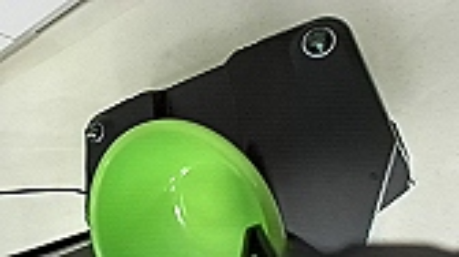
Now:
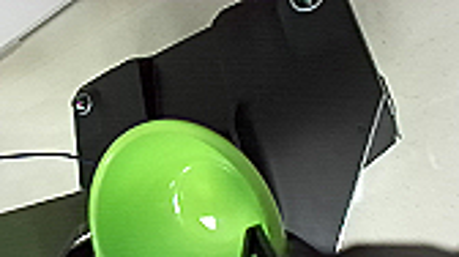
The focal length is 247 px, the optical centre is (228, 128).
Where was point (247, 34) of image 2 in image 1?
[259, 74]
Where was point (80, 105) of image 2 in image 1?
[93, 133]
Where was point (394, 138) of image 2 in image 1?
[408, 184]
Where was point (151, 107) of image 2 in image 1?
hidden
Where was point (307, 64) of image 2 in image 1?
[318, 106]
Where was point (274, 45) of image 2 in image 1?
[286, 85]
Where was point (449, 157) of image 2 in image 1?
out of view
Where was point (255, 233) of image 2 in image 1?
on the gripper
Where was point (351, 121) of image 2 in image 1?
[362, 166]
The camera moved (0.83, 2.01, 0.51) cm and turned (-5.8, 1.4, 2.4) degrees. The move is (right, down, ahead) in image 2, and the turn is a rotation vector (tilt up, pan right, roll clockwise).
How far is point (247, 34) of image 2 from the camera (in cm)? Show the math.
Match in image 1: (259, 74)
Lens distortion: small
With the camera's turn undone = (259, 74) rotated by (5.8, -1.4, -2.4) degrees = (251, 46)
Disparity in y = 46 − 34 = 12 px
Pixels from centre = 46 − 128 = -82 px
Depth = (focal length × move down − pixels from centre × move ahead) ÷ disparity = (247 × 2.01 − (-82) × 0.51) ÷ 12 = (496.47 − (-41.82)) ÷ 12 = 538.29 ÷ 12 = 44.9 cm
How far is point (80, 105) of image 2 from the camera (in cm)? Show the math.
Match in image 1: (93, 133)
Lens distortion: small
With the camera's turn undone = (93, 133) rotated by (5.8, -1.4, -2.4) degrees = (85, 114)
Disparity in y = 114 − 105 = 9 px, too small to triangulate
Estimated depth ≈ 58.0 cm
